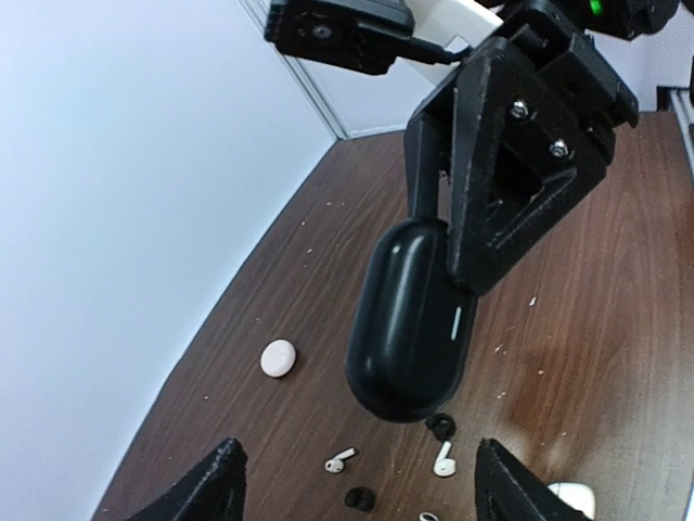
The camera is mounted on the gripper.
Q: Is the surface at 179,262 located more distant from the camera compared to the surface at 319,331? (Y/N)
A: Y
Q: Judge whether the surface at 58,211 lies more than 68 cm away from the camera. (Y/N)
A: N
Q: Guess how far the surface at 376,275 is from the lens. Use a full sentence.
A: From the viewpoint of this photo, the surface at 376,275 is 11.1 cm away.
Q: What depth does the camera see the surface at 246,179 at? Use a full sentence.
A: The camera is separated from the surface at 246,179 by 69.6 cm.
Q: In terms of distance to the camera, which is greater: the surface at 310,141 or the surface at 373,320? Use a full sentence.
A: Comparing how far the surface at 310,141 and the surface at 373,320 are from the camera, the farther is the surface at 310,141.
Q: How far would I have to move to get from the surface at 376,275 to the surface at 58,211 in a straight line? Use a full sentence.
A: distance from the surface at 376,275 to the surface at 58,211 is roughly 57.8 cm
